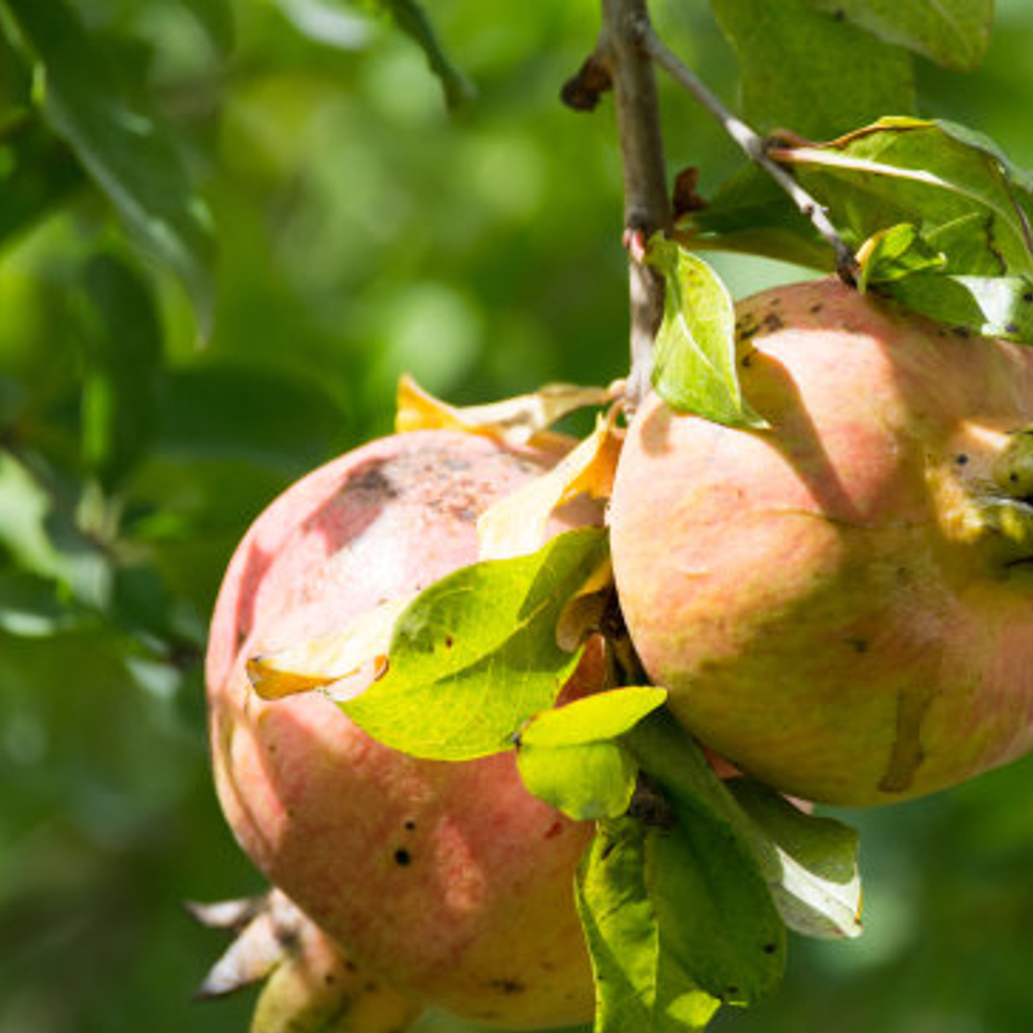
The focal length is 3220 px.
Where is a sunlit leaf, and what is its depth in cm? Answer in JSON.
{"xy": [671, 940], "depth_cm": 44.5}
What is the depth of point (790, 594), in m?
0.424
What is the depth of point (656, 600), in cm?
43.3
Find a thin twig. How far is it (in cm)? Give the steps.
Pixel: (753, 151)
Edge pixels: (645, 29), (855, 273)
Size in pixels = √((855 - 645)² + (273 - 29)²) = 322 px
Actual size ≈ 4.6 cm
Distance from the camera = focal length · actual size / size in pixels = 3220 · 4.6 / 322 = 46.0 cm
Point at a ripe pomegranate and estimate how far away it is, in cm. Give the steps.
Pixel: (367, 801)
Edge pixels: (316, 472), (463, 1017)
Size in pixels = √((463 - 316)² + (1017 - 472)²) = 564 px
Actual size ≈ 8.2 cm
Distance from the camera = focal length · actual size / size in pixels = 3220 · 8.2 / 564 = 46.8 cm
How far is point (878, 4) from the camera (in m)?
0.494
